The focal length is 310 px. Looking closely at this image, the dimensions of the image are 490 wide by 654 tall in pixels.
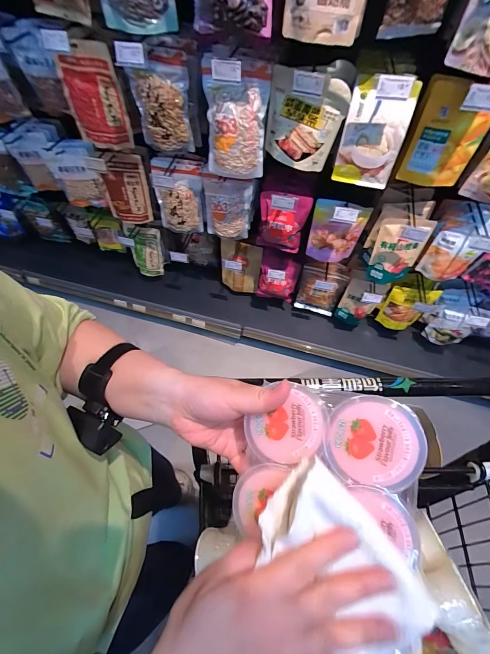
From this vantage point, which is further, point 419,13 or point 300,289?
point 300,289

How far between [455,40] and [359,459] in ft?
2.752

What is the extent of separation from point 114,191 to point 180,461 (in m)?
1.170

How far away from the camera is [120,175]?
1.176 meters

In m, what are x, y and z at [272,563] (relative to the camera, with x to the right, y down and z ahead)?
(0.019, 0.166, 0.215)

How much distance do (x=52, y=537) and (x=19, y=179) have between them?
1601mm

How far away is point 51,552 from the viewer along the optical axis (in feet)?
0.877

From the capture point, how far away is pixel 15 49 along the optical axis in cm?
97.4

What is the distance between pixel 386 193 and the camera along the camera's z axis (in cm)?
108.8

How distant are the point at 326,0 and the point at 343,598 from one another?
2.945 ft

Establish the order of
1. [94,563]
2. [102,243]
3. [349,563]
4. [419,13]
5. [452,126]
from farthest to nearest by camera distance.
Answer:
[102,243] > [452,126] > [419,13] > [94,563] > [349,563]

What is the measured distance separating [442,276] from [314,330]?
647 millimetres

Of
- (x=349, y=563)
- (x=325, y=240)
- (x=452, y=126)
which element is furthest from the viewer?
(x=325, y=240)

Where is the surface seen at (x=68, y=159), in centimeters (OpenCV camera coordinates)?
(-67.4, -63.9, 116.5)

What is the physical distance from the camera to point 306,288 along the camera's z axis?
140.4cm

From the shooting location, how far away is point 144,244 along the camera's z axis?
4.924 feet

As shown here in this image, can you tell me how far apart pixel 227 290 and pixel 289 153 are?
0.855 meters

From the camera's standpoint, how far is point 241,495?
0.259m

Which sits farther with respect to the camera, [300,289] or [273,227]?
[300,289]

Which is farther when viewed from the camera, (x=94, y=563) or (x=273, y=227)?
(x=273, y=227)

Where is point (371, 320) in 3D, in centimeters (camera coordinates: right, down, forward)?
(65.1, -3.3, 157.3)

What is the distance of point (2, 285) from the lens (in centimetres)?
28.0

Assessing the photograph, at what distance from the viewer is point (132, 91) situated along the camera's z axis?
91.6cm
